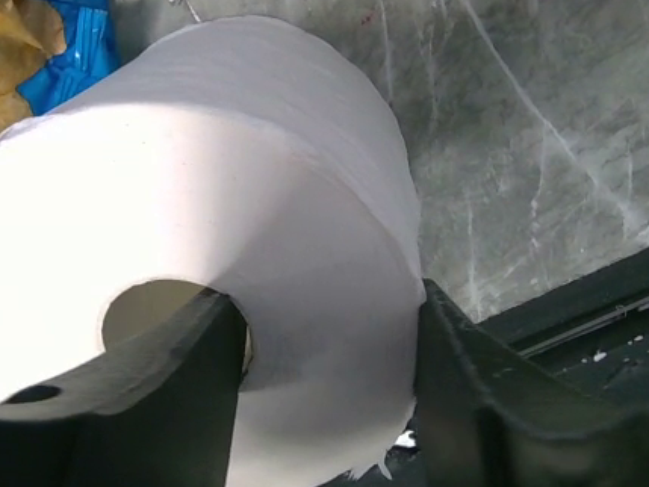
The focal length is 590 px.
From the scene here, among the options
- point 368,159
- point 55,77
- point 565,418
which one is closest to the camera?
point 565,418

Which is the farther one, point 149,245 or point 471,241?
point 471,241

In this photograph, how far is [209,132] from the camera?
0.111 meters

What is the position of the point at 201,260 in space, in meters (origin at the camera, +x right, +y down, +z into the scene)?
(-0.025, 0.003, 0.123)

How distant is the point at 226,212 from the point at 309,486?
0.266 feet

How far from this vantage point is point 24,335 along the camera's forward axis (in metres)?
0.136

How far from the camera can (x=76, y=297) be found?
0.130 meters

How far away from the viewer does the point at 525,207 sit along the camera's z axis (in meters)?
0.220

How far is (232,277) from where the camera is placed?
12.5cm

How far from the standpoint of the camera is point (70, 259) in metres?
0.126

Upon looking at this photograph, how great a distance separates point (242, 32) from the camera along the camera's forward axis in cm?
17.3

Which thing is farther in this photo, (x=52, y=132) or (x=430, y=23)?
(x=430, y=23)

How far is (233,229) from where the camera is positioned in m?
0.120

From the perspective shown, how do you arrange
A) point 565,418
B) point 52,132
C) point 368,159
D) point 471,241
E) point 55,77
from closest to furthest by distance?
1. point 565,418
2. point 52,132
3. point 368,159
4. point 55,77
5. point 471,241

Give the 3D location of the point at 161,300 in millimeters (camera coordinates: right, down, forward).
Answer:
(-38, 13, 142)

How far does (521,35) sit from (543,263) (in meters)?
0.090

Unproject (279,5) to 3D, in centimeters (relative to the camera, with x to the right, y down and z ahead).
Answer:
(-1.5, -7.9, 19.2)

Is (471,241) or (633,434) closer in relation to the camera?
(633,434)

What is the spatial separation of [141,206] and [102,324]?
33 millimetres

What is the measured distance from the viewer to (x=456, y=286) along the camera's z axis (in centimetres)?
24.0

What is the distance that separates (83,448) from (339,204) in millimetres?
69

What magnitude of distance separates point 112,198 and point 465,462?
8.1 cm

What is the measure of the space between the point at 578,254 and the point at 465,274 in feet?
0.147
